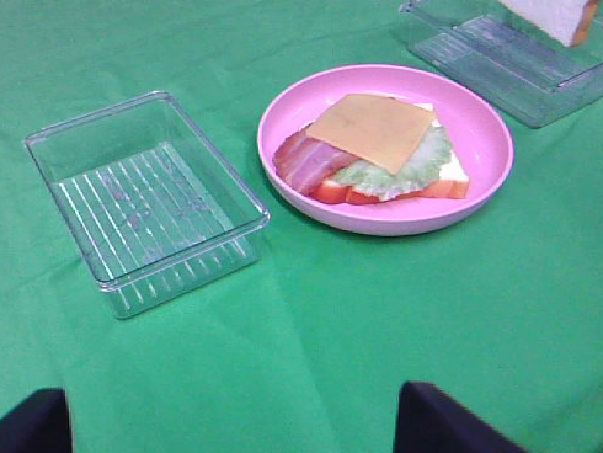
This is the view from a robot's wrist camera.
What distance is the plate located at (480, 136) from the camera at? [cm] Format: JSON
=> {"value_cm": 53.3}
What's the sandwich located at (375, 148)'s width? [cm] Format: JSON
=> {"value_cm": 14.5}
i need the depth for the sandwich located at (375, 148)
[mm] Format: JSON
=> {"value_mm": 503}
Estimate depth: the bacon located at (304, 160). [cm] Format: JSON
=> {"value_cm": 50.4}
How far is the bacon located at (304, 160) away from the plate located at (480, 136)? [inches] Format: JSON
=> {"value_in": 6.3}
